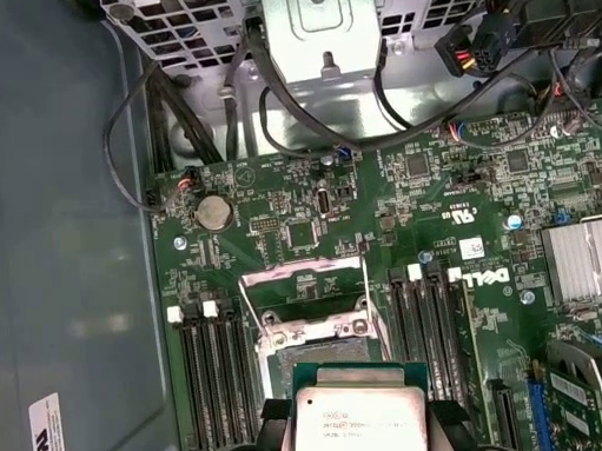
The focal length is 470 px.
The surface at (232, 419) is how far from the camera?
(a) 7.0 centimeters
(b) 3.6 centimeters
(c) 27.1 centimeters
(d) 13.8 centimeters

c

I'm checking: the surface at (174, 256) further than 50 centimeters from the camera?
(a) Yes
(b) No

b

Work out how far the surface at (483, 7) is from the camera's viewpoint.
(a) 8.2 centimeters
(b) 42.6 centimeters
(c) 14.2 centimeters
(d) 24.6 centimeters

d

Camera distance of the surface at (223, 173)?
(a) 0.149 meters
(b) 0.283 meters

b

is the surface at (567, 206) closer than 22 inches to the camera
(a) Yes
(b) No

a

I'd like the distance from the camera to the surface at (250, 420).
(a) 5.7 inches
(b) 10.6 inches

b

